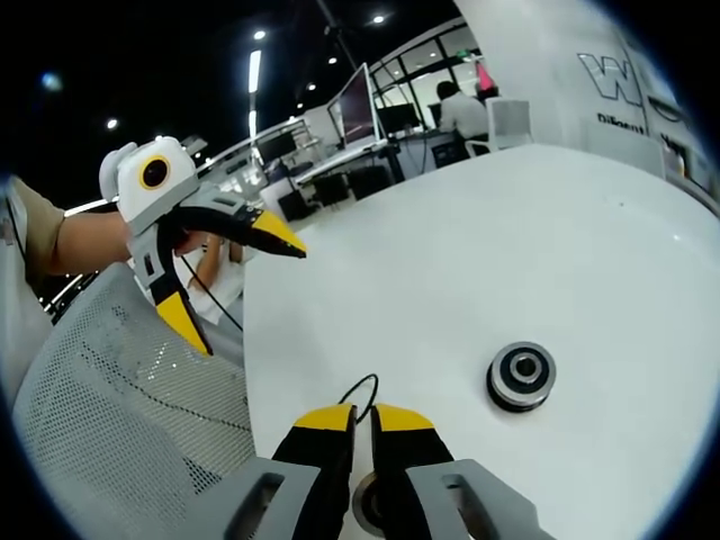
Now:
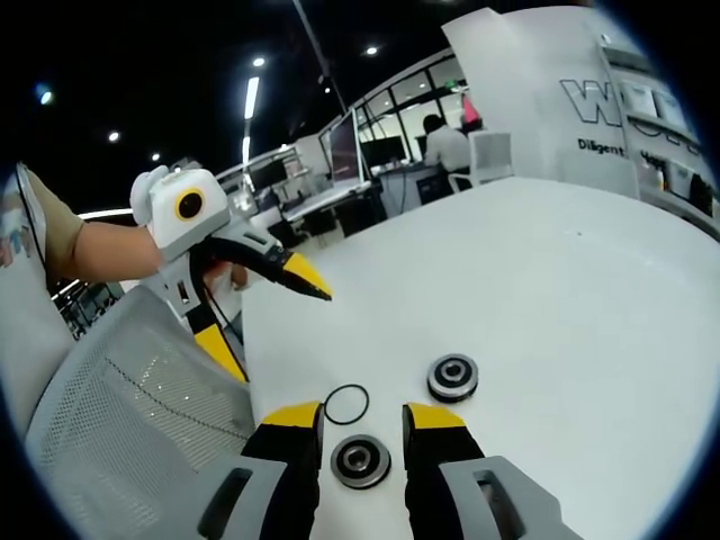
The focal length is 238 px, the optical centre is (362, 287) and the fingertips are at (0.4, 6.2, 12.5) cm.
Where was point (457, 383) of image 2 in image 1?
[530, 385]
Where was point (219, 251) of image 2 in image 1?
[191, 221]
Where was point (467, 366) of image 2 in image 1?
[543, 362]
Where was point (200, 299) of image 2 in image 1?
[165, 269]
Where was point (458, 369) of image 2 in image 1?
[532, 366]
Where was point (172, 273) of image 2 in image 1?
[140, 248]
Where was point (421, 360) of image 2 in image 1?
[470, 350]
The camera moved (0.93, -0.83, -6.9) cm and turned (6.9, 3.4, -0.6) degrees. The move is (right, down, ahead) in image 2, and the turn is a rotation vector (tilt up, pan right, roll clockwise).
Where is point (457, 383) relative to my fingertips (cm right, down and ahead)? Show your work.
Match in image 1: (530, 385)
Lens distortion: too large to triangulate
Estimated depth ~ 16.3 cm
Right of the camera ~ 7.3 cm
Down from the camera ~ 7.4 cm
From the fingertips = (right, down, depth) - fingertips = (7.3, 7.4, 16.3) - (0.4, 6.2, 12.5) = (6.9, 1.2, 3.8) cm
If I closed now, would that point be between the fingertips? no
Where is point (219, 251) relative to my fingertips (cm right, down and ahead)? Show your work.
Match in image 1: (191, 221)
Lens distortion: too large to triangulate
Estimated depth ~ 19.3 cm
Right of the camera ~ -13.3 cm
Down from the camera ~ -3.4 cm
From the fingertips = (right, down, depth) - fingertips = (-13.3, -3.4, 19.3) - (0.4, 6.2, 12.5) = (-13.7, -9.6, 6.8) cm
If I closed now, would that point be between the fingertips? no
